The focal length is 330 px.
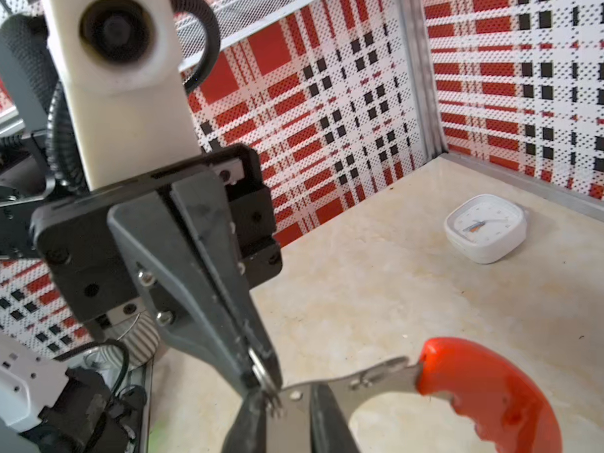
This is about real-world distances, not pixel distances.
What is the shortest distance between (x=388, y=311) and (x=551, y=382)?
19.5 centimetres

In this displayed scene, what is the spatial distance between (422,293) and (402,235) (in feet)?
0.441

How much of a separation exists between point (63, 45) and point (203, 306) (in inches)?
3.29

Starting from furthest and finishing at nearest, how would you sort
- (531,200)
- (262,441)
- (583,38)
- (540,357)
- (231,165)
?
(531,200), (583,38), (540,357), (231,165), (262,441)

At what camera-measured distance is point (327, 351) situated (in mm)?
485

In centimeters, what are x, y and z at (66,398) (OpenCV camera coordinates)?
(-28.5, 19.4, 39.0)

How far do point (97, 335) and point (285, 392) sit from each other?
4.13 inches

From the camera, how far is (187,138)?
0.143 m

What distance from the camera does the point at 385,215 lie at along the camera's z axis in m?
0.674

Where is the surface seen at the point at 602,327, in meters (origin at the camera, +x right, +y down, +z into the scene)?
(0.327, 0.103, 0.382)

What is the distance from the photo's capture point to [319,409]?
82mm

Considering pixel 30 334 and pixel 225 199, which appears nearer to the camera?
pixel 225 199

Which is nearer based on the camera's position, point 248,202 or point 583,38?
point 248,202

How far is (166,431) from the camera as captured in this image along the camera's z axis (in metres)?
0.479

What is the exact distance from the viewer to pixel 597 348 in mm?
369

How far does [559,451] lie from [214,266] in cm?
14.7

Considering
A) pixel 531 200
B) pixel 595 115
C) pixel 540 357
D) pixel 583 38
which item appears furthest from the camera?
pixel 531 200

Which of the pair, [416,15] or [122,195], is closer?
[122,195]

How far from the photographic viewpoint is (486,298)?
458 millimetres

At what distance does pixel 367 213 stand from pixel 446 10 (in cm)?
37.5

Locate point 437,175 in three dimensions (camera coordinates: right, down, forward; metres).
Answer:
(0.283, -0.101, 0.714)

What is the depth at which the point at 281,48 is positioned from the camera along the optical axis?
629mm

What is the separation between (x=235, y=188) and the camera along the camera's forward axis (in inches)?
6.79
